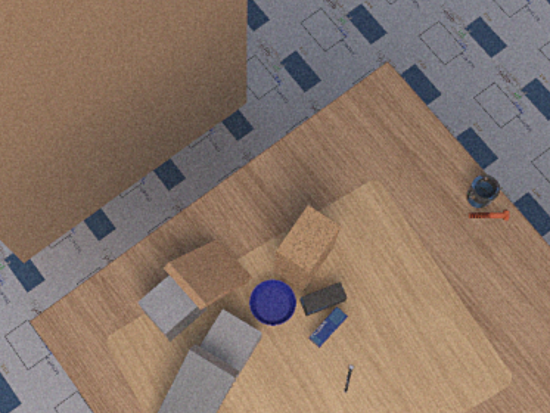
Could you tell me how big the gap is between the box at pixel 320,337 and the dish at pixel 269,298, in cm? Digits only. 3.3
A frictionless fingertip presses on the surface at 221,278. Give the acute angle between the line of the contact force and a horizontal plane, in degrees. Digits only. 43
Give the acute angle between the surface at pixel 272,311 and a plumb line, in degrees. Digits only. 89
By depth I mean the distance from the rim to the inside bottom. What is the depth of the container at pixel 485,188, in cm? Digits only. 3.3
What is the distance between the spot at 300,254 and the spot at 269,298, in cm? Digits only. 11.9
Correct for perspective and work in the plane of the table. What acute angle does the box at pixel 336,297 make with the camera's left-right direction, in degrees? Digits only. 22
